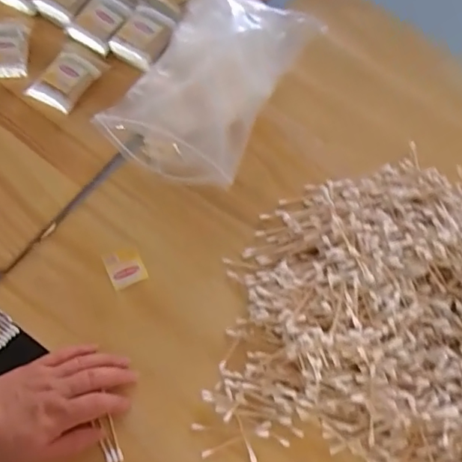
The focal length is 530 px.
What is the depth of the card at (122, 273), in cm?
56.7
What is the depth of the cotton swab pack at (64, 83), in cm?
64.6
